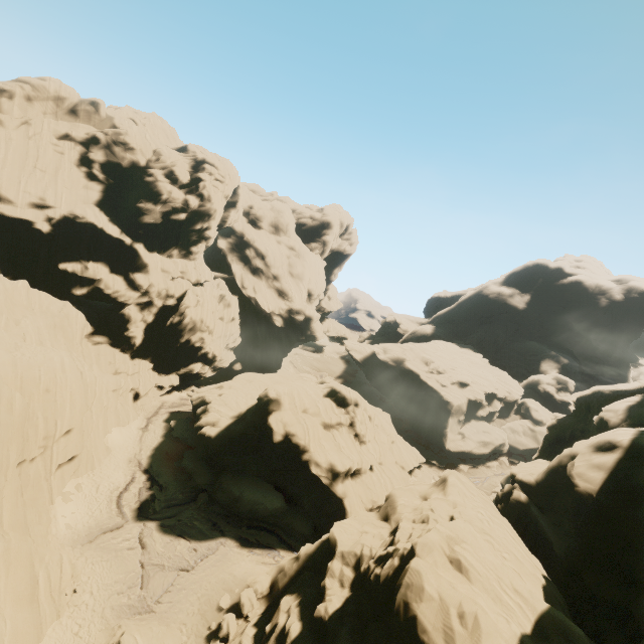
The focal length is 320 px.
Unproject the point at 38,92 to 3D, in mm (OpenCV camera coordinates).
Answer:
(-39064, -31709, 44406)

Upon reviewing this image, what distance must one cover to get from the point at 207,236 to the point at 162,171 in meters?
11.1

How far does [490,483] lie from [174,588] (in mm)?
44582

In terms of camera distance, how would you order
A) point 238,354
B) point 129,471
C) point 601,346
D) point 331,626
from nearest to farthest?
point 331,626, point 129,471, point 238,354, point 601,346

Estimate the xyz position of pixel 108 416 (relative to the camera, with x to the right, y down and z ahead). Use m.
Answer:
(-23.70, 10.43, 35.69)

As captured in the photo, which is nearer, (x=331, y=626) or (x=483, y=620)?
(x=483, y=620)

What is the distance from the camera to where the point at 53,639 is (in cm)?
1747

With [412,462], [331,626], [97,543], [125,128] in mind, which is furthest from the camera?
[125,128]

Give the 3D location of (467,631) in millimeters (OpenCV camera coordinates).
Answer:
(5937, 12635, 13148)

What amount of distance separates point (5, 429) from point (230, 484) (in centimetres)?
1762

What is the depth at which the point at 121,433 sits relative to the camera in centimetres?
3612

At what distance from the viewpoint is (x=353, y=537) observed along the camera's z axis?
20.7 m

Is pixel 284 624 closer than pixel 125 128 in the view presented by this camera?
Yes

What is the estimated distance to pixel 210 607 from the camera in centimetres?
2089

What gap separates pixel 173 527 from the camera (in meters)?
26.5

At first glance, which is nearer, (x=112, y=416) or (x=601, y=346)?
(x=112, y=416)

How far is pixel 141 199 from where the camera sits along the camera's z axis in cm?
4556

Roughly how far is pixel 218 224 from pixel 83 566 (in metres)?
49.7

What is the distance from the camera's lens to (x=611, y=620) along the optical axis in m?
16.6

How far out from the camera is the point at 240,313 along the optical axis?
65.7 meters

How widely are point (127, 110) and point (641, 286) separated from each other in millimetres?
121280

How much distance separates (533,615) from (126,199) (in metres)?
58.2

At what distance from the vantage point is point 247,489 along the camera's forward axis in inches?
1195
